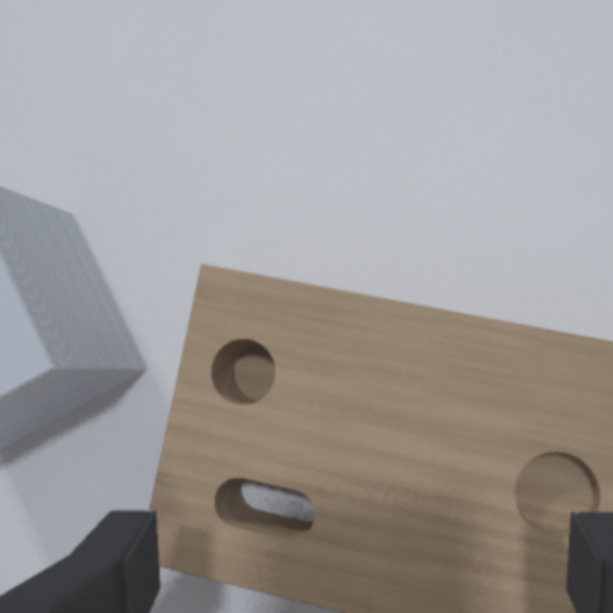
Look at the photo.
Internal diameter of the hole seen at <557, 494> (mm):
23 mm
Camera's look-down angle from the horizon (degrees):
77°
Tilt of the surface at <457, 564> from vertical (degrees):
90°
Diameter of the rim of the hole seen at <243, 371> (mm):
20 mm
